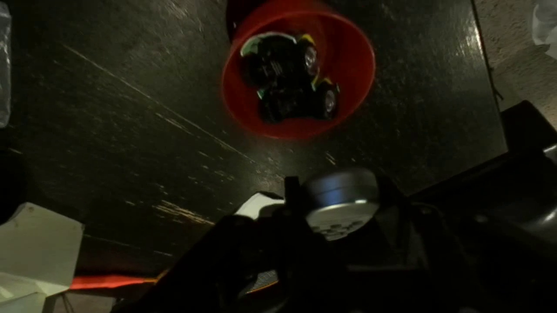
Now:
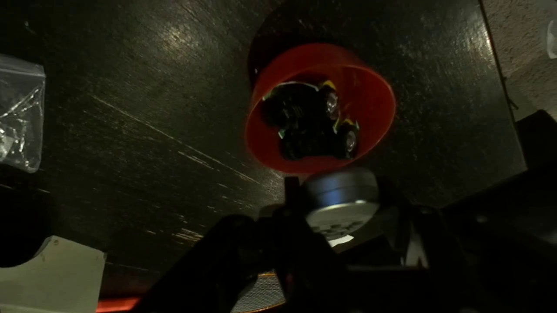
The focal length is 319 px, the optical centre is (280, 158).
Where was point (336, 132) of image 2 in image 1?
[314, 89]
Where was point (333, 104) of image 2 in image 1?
[312, 59]
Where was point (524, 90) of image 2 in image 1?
[511, 82]
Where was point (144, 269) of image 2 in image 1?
[123, 244]
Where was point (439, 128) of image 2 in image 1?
[422, 100]
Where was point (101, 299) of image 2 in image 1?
[77, 273]
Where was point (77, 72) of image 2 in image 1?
[46, 16]
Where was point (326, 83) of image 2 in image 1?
[305, 37]
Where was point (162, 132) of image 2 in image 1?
[139, 90]
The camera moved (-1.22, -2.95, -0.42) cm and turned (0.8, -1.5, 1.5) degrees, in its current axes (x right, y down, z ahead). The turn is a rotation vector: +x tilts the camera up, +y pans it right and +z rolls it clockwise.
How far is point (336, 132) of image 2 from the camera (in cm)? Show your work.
Same point in image 1: (314, 89)
Lens distortion: small
Without the rotation = (314, 89) rotated by (-0.8, 1.5, -1.5) degrees = (321, 92)
Disparity in y = 92 - 132 = -40 px
Pixels from centre = 92 - 158 = -66 px
Depth = (focal length * move down - pixels from centre * move ahead) / disparity = (319 * (-2.95) - (-66) * (-0.42)) / (-40) = (-941.05 - 27.72) / (-40) = -968.77 / (-40) = 24.2 cm
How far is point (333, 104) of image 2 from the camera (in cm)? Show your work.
Same point in image 1: (312, 59)
Lens distortion: small
Without the rotation = (312, 59) rotated by (-0.8, 1.5, -1.5) degrees = (318, 63)
Disparity in y = 63 - 104 = -41 px
Pixels from centre = 63 - 158 = -95 px
Depth = (focal length * move down - pixels from centre * move ahead) / disparity = (319 * (-2.95) - (-95) * (-0.42)) / (-41) = (-941.05 - 39.9) / (-41) = -980.95 / (-41) = 23.9 cm
